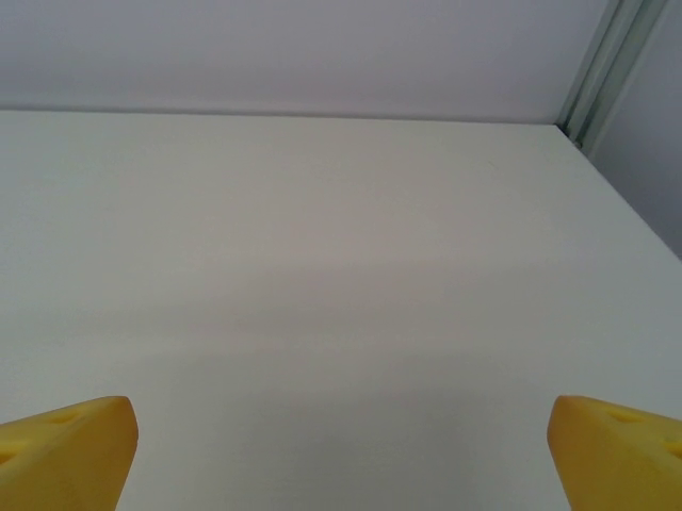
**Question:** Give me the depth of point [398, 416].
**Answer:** It's about 214mm away.

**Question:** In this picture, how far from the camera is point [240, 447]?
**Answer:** Maybe 198mm.

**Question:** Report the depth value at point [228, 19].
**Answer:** Looks like 412mm.

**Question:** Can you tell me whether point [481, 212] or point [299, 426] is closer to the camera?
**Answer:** The closer one is point [299, 426].

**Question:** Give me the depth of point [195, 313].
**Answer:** Roughly 255mm from the viewpoint.

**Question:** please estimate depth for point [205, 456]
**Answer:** Looks like 194mm.

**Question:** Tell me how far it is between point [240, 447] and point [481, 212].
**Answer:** About 258mm.

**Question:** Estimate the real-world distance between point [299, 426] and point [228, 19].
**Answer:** ~392mm

